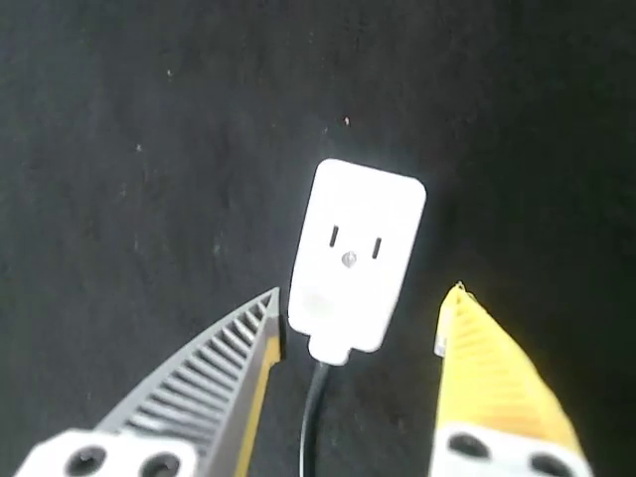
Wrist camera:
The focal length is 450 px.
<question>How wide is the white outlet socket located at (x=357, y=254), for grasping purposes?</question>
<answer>Approximately 3.1 cm</answer>
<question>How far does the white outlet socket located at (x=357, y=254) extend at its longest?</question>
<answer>Approximately 5.9 cm</answer>
